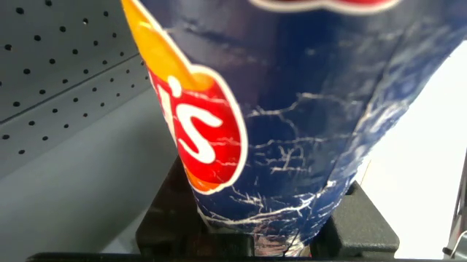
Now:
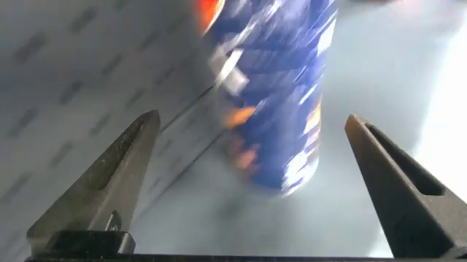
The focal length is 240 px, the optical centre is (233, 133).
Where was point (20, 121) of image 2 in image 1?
[36, 37]
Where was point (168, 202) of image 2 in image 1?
[109, 118]
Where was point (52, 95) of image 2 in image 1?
[54, 29]
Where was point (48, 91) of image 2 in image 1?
[52, 26]
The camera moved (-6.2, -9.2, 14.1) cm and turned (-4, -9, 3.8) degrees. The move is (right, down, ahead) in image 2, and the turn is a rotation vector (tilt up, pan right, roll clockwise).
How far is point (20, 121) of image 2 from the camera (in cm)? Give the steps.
Match in image 1: (36, 37)
Lens distortion: small
Without the rotation = (36, 37) rotated by (4, 9, -3.8) degrees = (82, 40)
Disparity in y = 40 - 121 = -81 px
Pixels from centre = 40 - 133 = -93 px
Depth = (focal length * move down - pixels from centre * move ahead) / disparity = (240 * (-9.2) - (-93) * 14.1) / (-81) = (-2208 - (-1311.3)) / (-81) = -896.7 / (-81) = 11.1 cm
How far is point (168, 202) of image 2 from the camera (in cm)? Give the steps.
Match in image 1: (109, 118)
Lens distortion: small
Without the rotation = (109, 118) rotated by (4, 9, -3.8) degrees = (152, 109)
Disparity in y = 109 - 202 = -93 px
Pixels from centre = 109 - 133 = -24 px
Depth = (focal length * move down - pixels from centre * move ahead) / disparity = (240 * (-9.2) - (-24) * 14.1) / (-93) = (-2208 - (-338.4)) / (-93) = -1869.6 / (-93) = 20.1 cm
